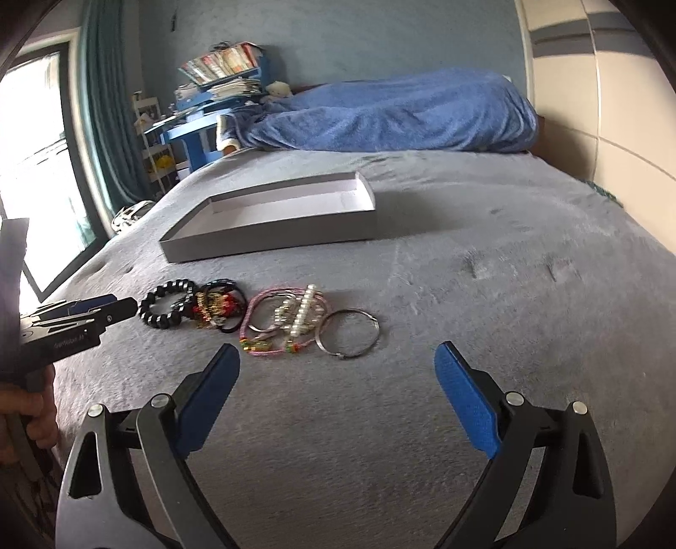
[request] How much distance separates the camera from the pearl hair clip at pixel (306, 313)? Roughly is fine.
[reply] 21 centimetres.
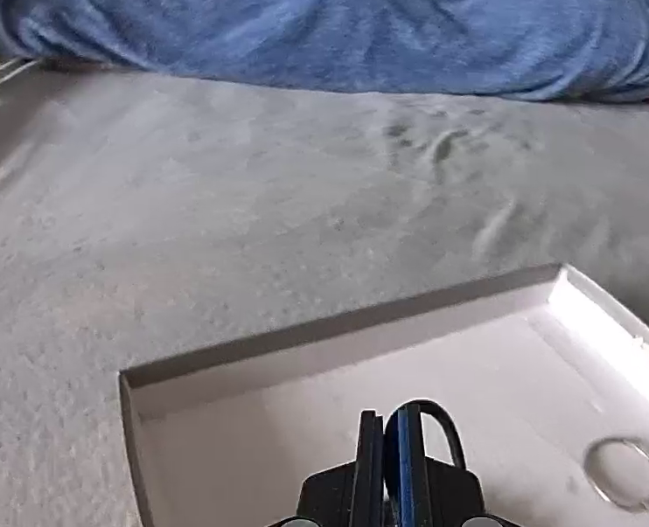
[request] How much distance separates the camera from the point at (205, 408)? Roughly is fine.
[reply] 27 centimetres.
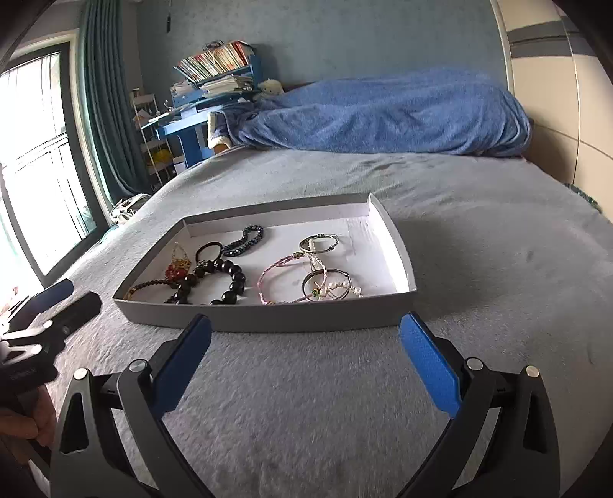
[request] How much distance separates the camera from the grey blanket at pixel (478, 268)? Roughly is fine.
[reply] 20 centimetres.
